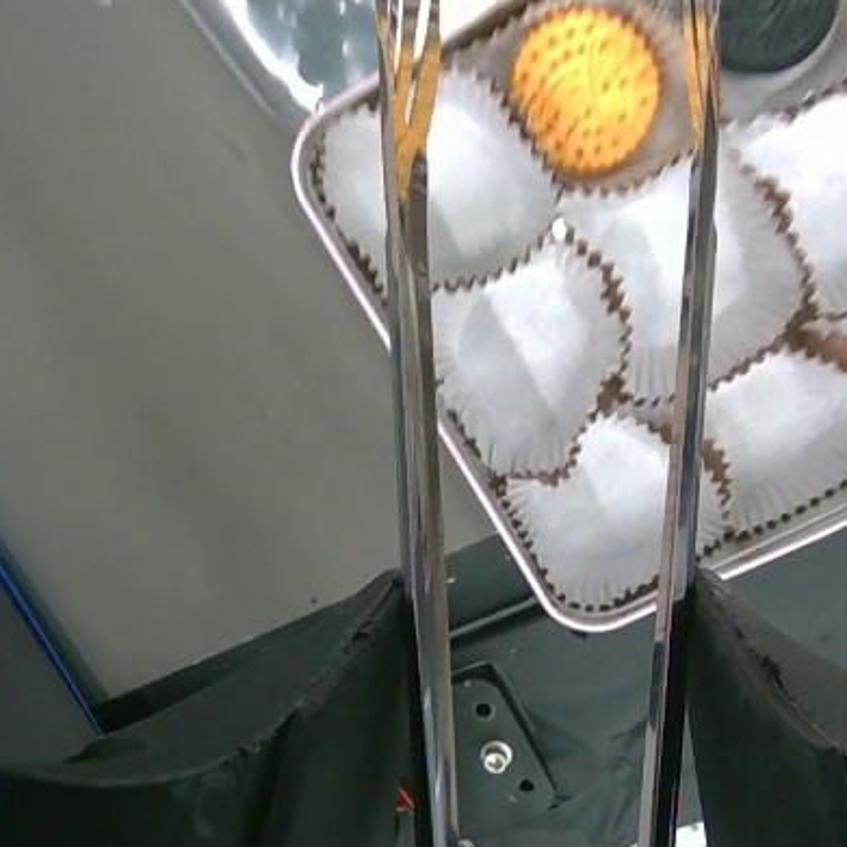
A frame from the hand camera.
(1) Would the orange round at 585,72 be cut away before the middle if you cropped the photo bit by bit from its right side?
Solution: yes
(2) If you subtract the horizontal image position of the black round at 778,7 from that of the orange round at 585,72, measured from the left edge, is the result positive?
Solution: no
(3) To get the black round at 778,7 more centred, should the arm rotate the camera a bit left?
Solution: no
